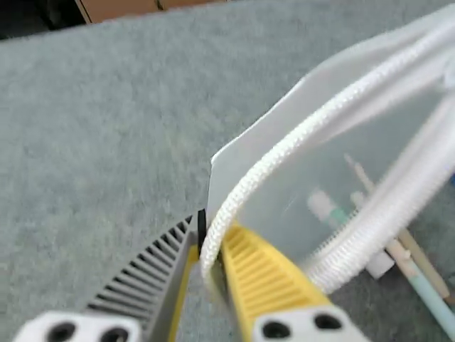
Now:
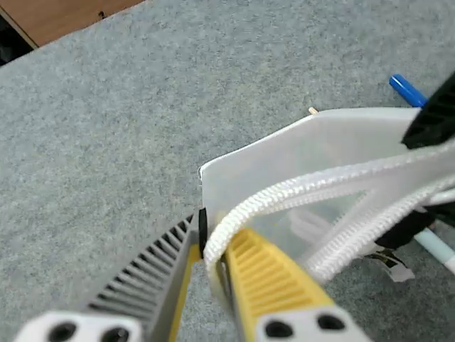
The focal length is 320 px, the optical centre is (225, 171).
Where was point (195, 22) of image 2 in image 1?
[257, 37]
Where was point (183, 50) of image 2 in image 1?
[240, 61]
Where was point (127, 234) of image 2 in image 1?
[145, 230]
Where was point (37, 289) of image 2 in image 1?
[47, 263]
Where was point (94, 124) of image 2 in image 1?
[137, 112]
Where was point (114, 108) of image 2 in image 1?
[160, 102]
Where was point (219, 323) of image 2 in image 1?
out of view
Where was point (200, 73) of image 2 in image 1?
[251, 89]
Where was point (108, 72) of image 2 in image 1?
[162, 64]
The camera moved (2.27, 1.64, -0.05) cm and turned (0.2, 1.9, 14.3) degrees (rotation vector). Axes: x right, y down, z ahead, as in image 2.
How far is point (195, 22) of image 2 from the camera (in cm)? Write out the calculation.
Match in image 1: (257, 37)
Lens distortion: small
With the camera's turn undone = (257, 37) rotated by (-0.2, -1.9, -14.3) degrees = (213, 36)
Disparity in x = 213 - 195 = 18 px
Pixels from centre = 213 - 225 = -12 px
Depth = (focal length * move right - pixels from centre * move ahead) / disparity = (320 * 2.27 - (-12) * (-0.05)) / 18 = (726.4 - 0.6) / 18 = 725.8 / 18 = 40.3 cm
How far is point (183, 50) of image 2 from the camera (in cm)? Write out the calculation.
Match in image 1: (240, 61)
Lens distortion: small
With the camera's turn undone = (240, 61) rotated by (-0.2, -1.9, -14.3) degrees = (202, 63)
Disparity in x = 202 - 183 = 19 px
Pixels from centre = 202 - 225 = -23 px
Depth = (focal length * move right - pixels from centre * move ahead) / disparity = (320 * 2.27 - (-23) * (-0.05)) / 19 = (726.4 - 1.15) / 19 = 725.25 / 19 = 38.2 cm
